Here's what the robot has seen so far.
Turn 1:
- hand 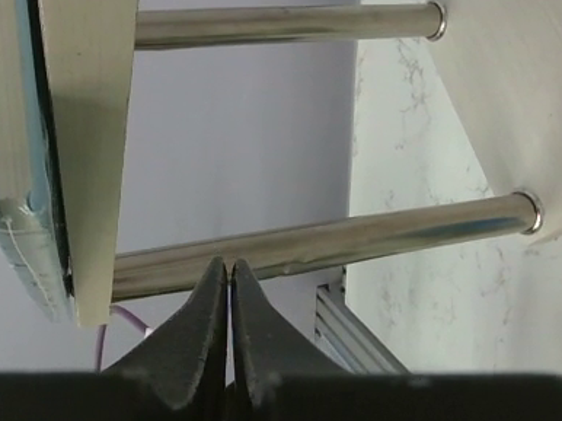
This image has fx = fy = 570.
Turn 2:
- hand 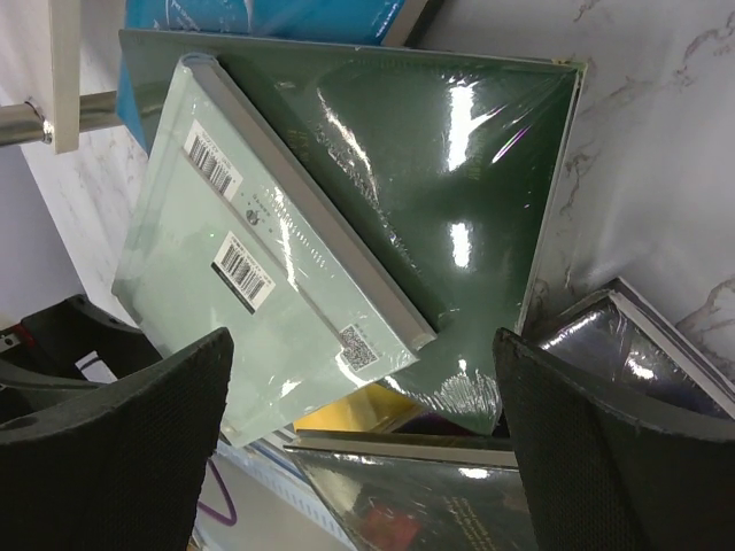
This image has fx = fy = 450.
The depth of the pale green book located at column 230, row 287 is 22.1 centimeters.
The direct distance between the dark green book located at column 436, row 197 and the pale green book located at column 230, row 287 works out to 11.6 centimeters.
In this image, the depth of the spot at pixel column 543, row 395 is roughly 10.6 centimeters.
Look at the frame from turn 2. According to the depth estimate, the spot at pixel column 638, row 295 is 16.7 centimeters from the camera.
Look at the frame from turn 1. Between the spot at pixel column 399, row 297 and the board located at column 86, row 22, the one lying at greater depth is the spot at pixel column 399, row 297.
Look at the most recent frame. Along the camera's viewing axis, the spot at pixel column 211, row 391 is 12.8 centimeters out.
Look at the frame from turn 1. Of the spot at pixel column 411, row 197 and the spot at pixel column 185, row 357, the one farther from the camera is the spot at pixel column 411, row 197.
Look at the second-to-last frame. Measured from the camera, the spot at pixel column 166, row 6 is 63.8 centimeters away.
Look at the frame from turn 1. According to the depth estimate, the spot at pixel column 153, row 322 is 77.3 centimeters from the camera.
